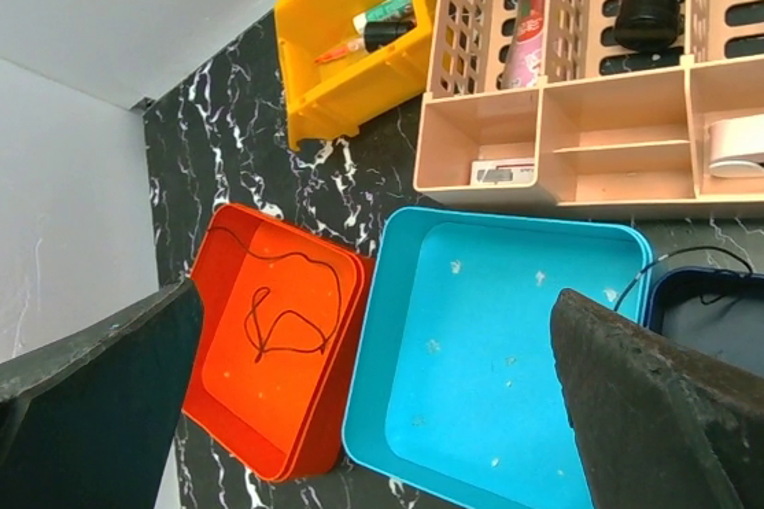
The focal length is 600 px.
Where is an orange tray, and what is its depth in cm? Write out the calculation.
Pixel: (281, 281)
Endpoints: (247, 465), (289, 225)
Apparent size = sqrt((289 - 247)^2 + (465 - 225)^2) = 244 px
Physical size: about 21.2 cm
Depth = focal length * physical size / apparent size = 600 * 21.2 / 244 = 52.1 cm
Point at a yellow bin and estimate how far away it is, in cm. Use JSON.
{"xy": [342, 91], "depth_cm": 48.0}
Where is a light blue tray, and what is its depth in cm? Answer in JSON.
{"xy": [454, 420], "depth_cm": 42.9}
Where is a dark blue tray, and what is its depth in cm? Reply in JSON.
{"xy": [753, 329], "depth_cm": 34.0}
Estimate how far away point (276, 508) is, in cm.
50.1
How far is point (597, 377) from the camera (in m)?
0.116
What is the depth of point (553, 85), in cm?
35.3
